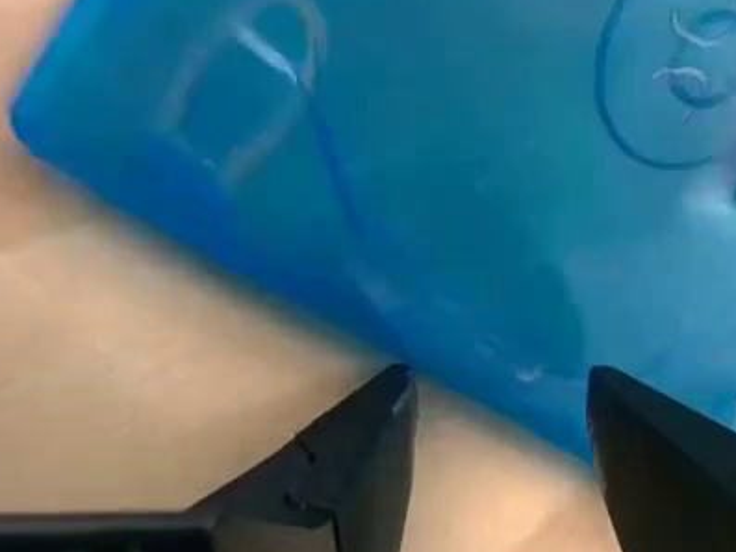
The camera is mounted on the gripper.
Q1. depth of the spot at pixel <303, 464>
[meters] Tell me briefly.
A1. About 0.069 m.

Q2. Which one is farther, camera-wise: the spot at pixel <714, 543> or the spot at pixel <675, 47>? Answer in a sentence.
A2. That's the spot at pixel <675, 47>.

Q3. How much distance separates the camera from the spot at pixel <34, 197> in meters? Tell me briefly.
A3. Maybe 0.106 m.

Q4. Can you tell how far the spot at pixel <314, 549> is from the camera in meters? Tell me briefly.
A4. 0.052 m or so.

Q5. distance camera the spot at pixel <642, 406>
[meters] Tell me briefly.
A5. 0.081 m from the camera.

